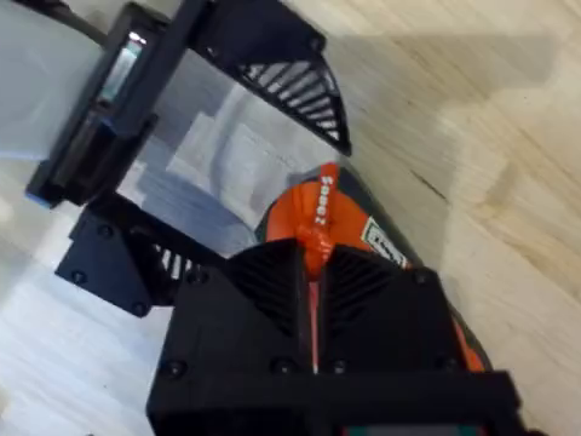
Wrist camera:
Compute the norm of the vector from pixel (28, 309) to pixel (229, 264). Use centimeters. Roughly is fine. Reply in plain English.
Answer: Somewhere around 27 centimeters.
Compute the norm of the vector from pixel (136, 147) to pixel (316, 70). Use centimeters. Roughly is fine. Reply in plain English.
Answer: Somewhere around 10 centimeters.
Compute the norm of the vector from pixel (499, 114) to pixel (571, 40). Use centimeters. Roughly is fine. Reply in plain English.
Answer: Somewhere around 6 centimeters.
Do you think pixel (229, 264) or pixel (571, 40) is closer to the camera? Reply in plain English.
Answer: Closer: pixel (229, 264)
